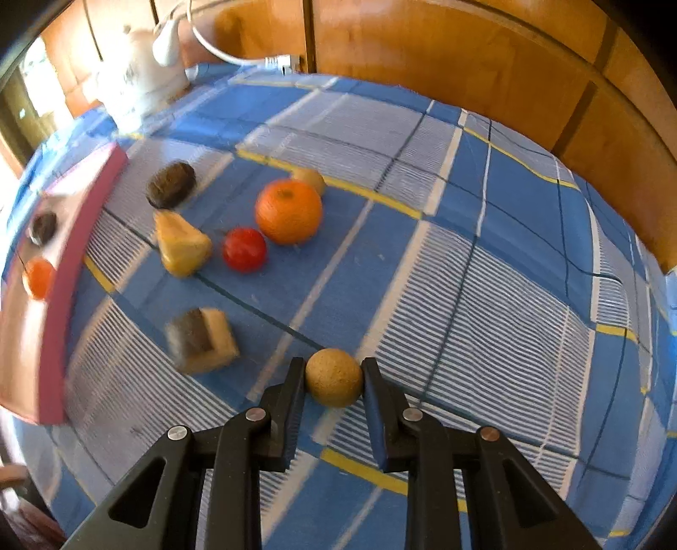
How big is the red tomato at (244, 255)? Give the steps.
Physical size ≈ 2.6 cm
Opposite edges: (244, 227), (244, 273)
Apparent size = 273 - 227 = 46 px
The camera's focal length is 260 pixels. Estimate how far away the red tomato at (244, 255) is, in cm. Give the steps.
Distance = focal length · physical size / apparent size = 260 · 2.6 / 46 = 14.7 cm
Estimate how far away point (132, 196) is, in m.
0.18
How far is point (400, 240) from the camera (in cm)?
15.8
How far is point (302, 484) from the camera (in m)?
0.10
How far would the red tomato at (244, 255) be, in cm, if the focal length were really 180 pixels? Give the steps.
Distance = focal length · physical size / apparent size = 180 · 2.6 / 46 = 10.2 cm
